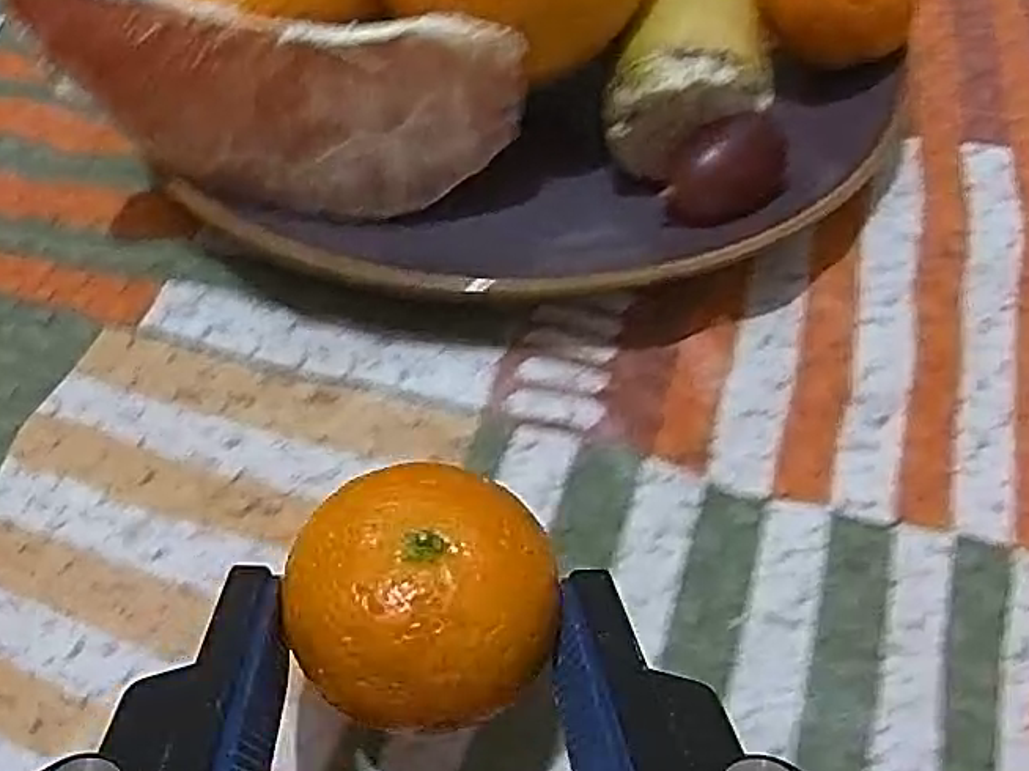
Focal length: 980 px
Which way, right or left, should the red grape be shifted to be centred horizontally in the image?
Left.
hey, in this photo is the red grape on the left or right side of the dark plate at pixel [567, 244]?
Right.
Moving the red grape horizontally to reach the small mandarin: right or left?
Left.
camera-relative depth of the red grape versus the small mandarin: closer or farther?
Farther.
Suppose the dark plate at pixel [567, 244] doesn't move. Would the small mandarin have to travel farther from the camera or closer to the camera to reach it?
Farther.
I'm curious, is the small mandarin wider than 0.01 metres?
Yes.
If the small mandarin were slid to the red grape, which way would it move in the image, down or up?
Up.
